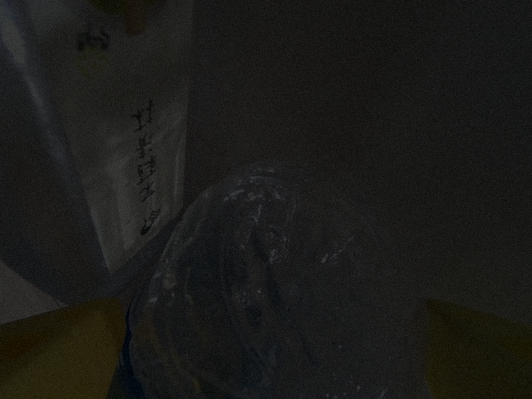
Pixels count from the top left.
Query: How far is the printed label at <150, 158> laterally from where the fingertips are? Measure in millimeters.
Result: left by 27 millimeters
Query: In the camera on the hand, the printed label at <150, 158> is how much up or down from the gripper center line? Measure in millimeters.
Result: up by 47 millimeters
